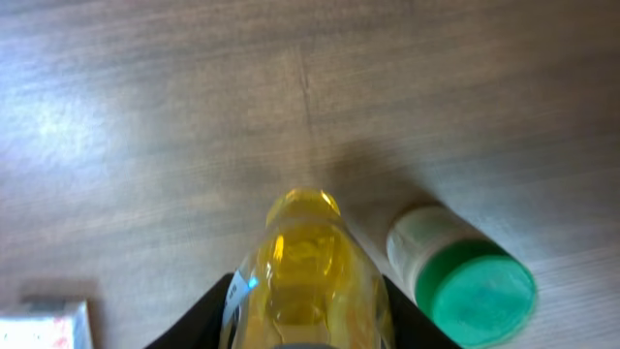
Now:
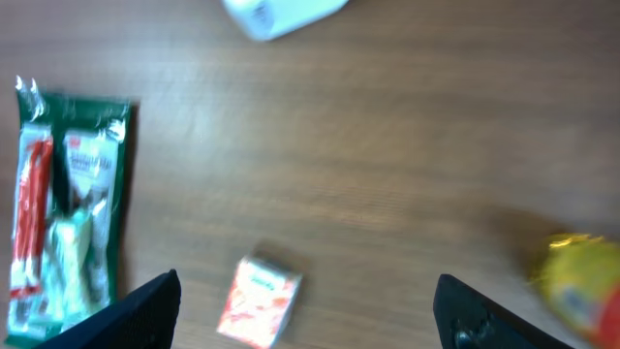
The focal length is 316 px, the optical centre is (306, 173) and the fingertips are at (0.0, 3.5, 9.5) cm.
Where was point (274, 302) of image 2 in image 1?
[54, 345]
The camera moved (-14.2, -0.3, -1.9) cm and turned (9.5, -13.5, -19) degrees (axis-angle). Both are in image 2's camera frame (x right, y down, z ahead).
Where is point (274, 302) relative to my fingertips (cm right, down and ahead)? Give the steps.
Match in image 1: (54, 345)
Lens distortion: small
With the camera's turn undone = (54, 345) rotated by (-9.5, 13.5, 19) degrees = (99, 307)
Disparity in x = 99 - 274 = -175 px
Pixels from centre = 99 - 306 = -207 px
Depth = (focal length × move right - pixels from centre × move ahead) / disparity = (316 × (-14.2) - (-207) × (-1.9)) / (-175) = (-4487.2 - 393.3) / (-175) = -4880.5 / (-175) = 27.9 cm
Right of the camera = (x - centre x) × depth / focal length = (274 - 306) × 27.9 / 316 = -2.8 cm
Down from the camera = (y - centre y) × depth / focal length = (302 - 173) × 27.9 / 316 = 11.4 cm
Offset = (right, down, depth) - fingertips = (-2.8, 11.4, 27.9) - (0.0, 3.5, 9.5) = (-2.8, 7.9, 18.4) cm
Between the fingers? no
